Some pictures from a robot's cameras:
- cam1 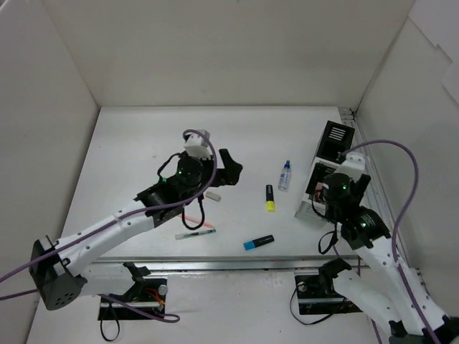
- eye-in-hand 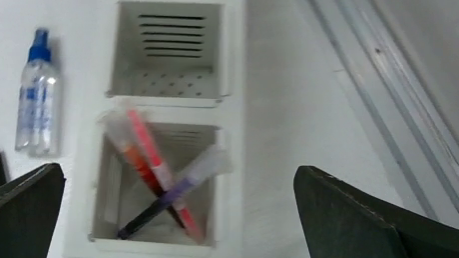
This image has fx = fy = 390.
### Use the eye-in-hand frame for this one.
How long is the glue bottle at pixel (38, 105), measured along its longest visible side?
13.1 centimeters

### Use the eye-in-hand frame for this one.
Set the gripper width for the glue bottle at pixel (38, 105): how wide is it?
3.9 centimeters

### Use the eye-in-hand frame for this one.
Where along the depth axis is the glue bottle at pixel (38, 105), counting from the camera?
37.5 centimeters

